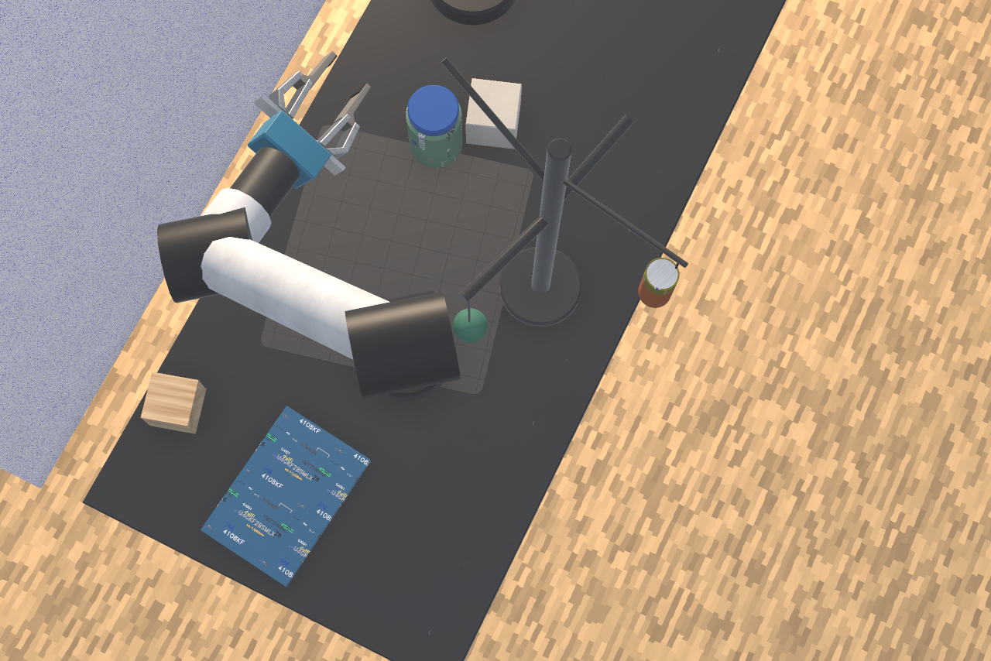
The distance of the cube at (502, 104) from the battery at (658, 282) is about 0.52 meters.
The distance of the jar at (434, 126) from the book at (286, 495) is about 0.48 meters.
The distance of pixel (681, 272) from pixel (189, 570) is about 1.08 meters.
The distance of pixel (346, 445) from pixel (289, 520) is about 0.11 meters.
The distance of pixel (138, 385) from pixel (189, 214) is about 0.33 meters.
From where the picture was taken, the battery at (658, 282) is about 1.35 meters away.
Measured from the camera, the farther of pixel (138, 385) and the book at (286, 495) is pixel (138, 385).
Pixel (189, 214) is more remote from the camera than the cube at (502, 104) by 0.88 meters.
